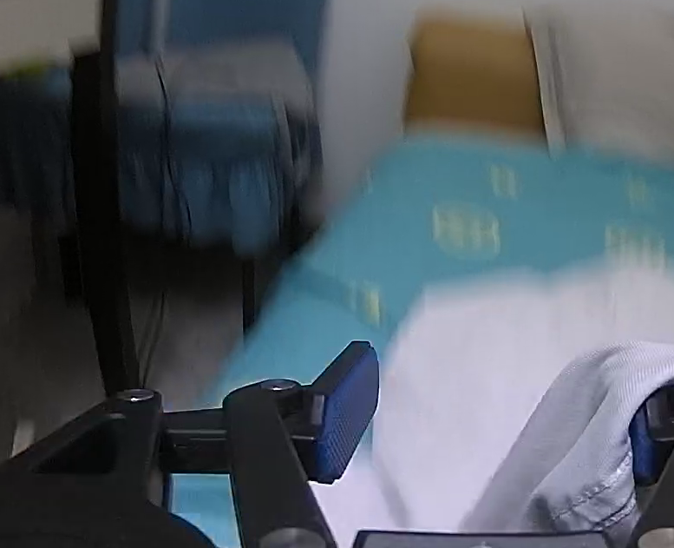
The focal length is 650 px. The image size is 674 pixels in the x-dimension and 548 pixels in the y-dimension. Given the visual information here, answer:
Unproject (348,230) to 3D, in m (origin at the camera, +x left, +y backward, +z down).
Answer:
(-0.013, -0.736, -0.049)

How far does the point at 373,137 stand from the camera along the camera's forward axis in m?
1.39

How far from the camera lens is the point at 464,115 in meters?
1.15

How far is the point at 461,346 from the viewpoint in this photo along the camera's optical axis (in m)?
0.50

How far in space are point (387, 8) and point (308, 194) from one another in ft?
1.52

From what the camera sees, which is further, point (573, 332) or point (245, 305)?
point (245, 305)

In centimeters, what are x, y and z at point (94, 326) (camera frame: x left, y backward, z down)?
(36.6, -91.8, 8.3)

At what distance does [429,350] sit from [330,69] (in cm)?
100.0

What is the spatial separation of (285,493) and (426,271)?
574mm

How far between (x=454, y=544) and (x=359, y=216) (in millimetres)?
710

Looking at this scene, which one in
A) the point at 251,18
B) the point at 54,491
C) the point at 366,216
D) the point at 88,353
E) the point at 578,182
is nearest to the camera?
the point at 54,491

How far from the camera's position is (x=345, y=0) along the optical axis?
1.28 m

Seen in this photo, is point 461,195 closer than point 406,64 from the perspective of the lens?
Yes

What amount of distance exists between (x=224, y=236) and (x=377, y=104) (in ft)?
1.59

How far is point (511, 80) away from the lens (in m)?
1.10

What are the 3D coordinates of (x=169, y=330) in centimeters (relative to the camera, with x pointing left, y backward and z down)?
(31.9, -119.3, 10.9)

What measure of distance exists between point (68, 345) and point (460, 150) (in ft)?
2.57

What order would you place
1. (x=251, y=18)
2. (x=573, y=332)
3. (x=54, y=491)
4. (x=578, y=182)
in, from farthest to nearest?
(x=251, y=18)
(x=578, y=182)
(x=573, y=332)
(x=54, y=491)

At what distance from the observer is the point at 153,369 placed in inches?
43.22

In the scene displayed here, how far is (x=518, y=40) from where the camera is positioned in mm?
1117

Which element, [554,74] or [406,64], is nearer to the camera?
[554,74]

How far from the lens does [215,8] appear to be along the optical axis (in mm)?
1296

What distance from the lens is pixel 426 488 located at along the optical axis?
0.36 metres
